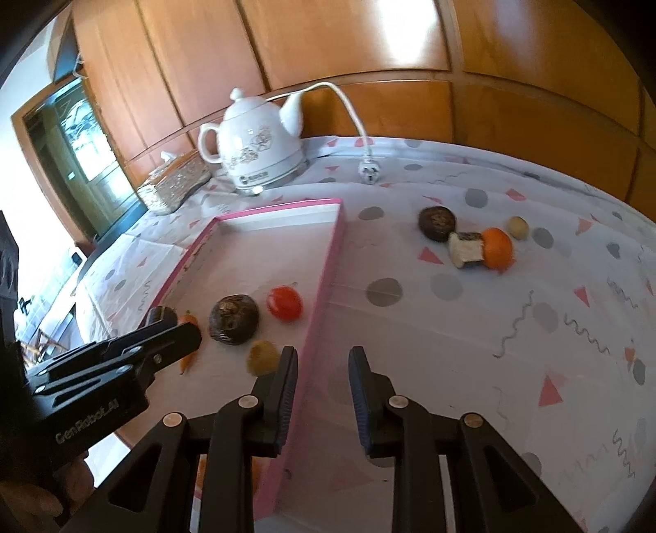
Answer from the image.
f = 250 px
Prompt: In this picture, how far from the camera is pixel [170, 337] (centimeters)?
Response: About 12.2 centimetres

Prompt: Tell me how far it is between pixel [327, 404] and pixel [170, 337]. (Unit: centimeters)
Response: About 10.8 centimetres

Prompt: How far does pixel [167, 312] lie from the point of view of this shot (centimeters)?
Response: About 21.6 centimetres

